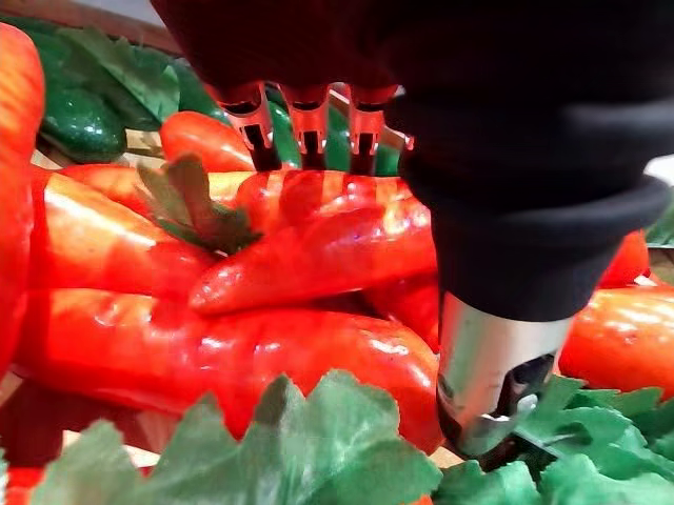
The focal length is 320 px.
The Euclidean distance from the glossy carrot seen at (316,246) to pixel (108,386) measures 90 millimetres.
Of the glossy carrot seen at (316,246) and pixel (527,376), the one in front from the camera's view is pixel (527,376).
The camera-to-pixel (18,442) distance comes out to 114 millimetres.
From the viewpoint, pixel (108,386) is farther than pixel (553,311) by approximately 46 millimetres.
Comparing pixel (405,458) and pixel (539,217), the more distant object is pixel (405,458).
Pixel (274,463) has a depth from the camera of 70 millimetres.
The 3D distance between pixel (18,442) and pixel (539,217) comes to 180 millimetres.
